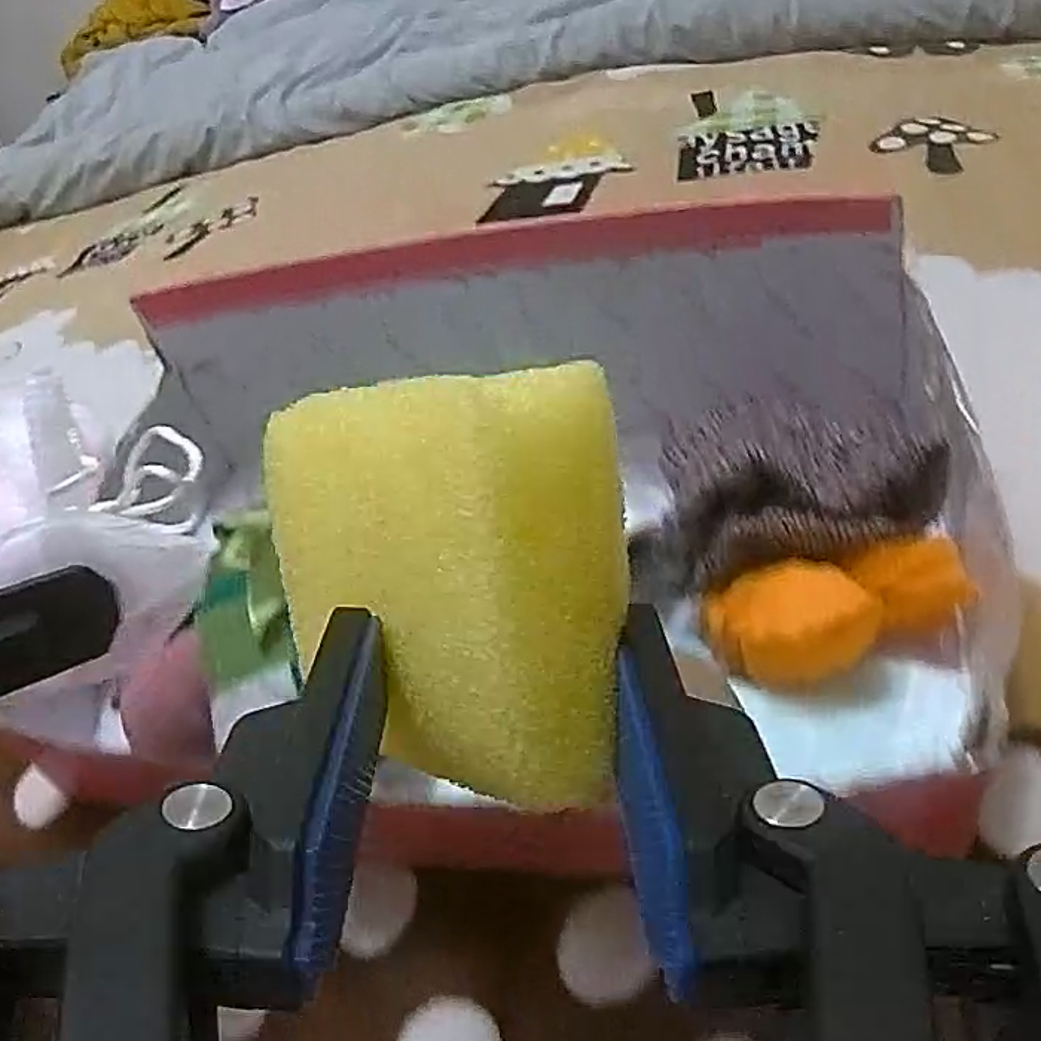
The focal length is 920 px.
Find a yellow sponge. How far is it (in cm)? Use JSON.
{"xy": [452, 573], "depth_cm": 11.0}
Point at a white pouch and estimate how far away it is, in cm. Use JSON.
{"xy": [37, 472], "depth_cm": 17.7}
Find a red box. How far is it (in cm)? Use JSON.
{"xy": [528, 255], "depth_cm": 28.3}
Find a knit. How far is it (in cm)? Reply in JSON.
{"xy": [802, 476], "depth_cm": 21.6}
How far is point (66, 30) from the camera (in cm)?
233.6
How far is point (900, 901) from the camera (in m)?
0.062
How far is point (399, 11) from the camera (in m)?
1.056
